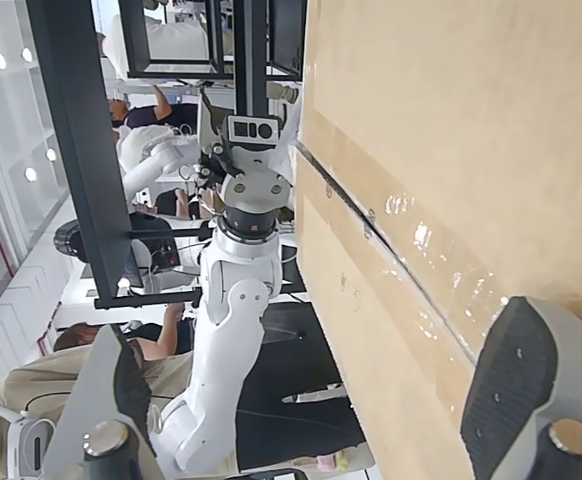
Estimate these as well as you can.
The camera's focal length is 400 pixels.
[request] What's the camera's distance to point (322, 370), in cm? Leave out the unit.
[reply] 97.1
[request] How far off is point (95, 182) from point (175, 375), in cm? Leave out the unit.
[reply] 44.4
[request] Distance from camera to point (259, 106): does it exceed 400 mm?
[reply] yes
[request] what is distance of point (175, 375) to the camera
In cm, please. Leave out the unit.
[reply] 93.0
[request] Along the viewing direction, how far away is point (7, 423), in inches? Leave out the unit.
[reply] 36.2
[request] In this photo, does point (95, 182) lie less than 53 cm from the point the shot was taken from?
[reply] no
